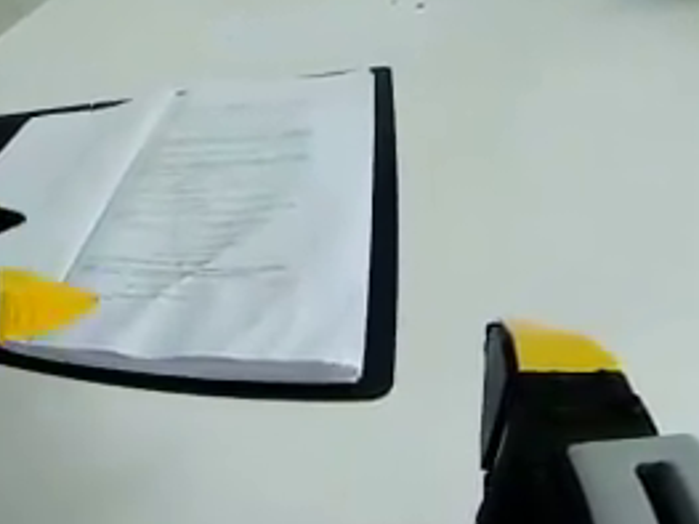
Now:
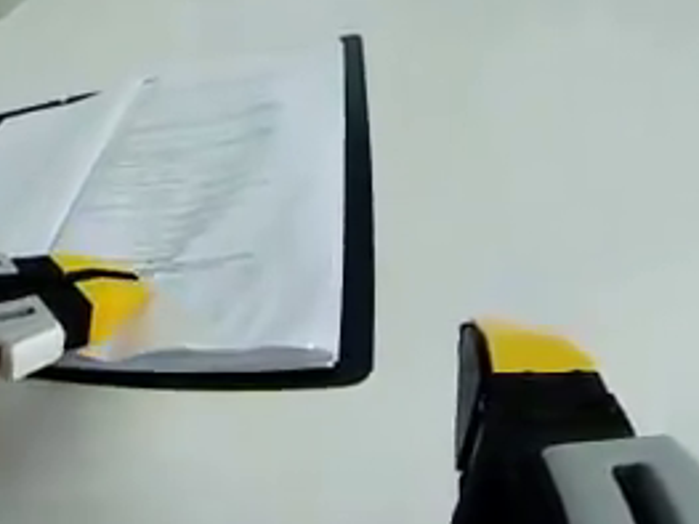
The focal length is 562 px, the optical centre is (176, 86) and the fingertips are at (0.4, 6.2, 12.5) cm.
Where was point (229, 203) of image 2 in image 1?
[262, 218]
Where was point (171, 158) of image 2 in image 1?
[204, 170]
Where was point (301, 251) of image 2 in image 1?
[330, 268]
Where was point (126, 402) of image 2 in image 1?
[155, 406]
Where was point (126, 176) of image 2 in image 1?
[159, 185]
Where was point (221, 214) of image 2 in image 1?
[254, 227]
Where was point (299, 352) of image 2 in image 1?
[324, 366]
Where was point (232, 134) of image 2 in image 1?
[265, 154]
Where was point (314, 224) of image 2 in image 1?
[343, 244]
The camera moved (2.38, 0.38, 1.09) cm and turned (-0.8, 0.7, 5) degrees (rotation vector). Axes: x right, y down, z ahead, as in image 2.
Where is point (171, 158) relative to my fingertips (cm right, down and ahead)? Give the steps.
In image 1: (204, 170)
Lens distortion: small
With the camera's turn undone = (204, 170) rotated by (0.8, -0.7, -5) degrees = (204, 160)
Shift in x = 204 - 171 = 33 px
Pixels from centre = 204 - 176 = 28 px
Depth = (focal length * move right - pixels from centre * move ahead) / shift = (562 * 2.38 - 28 * 1.09) / 33 = (1337.56 - 30.52) / 33 = 1307.04 / 33 = 39.6 cm
Right of the camera = (x - centre x) * depth / focal length = (171 - 176) * 39.6 / 562 = -0.4 cm
Down from the camera = (y - centre y) * depth / focal length = (158 - 86) * 39.6 / 562 = 5.1 cm
From the fingertips = (right, down, depth) - fingertips = (-0.4, 5.1, 39.6) - (0.4, 6.2, 12.5) = (-0.8, -1.1, 27.1) cm
Between the fingers? no
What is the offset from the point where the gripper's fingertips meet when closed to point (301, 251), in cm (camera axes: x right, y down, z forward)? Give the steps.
In image 1: (330, 268)
Lens distortion: too large to triangulate
Depth by eye: about 26.7 cm
Right of the camera: about 6.2 cm
Down from the camera: about 8.2 cm
From the fingertips = (right, down, depth) - fingertips = (6.2, 8.2, 26.7) - (0.4, 6.2, 12.5) = (5.8, 2.0, 14.2) cm
Between the fingers? no
